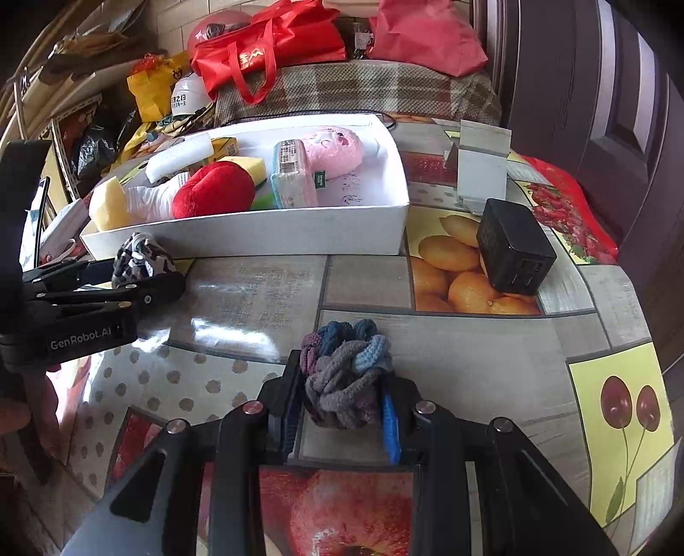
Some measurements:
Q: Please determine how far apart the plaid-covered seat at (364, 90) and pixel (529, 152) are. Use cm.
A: 45.0 centimeters.
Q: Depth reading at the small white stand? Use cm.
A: 21.2 centimeters.
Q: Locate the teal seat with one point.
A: The camera can't see the teal seat from here.
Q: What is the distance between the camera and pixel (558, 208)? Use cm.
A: 21.4 centimeters.
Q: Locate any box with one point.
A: (274, 235)
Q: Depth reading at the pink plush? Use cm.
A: 21.9 centimeters.
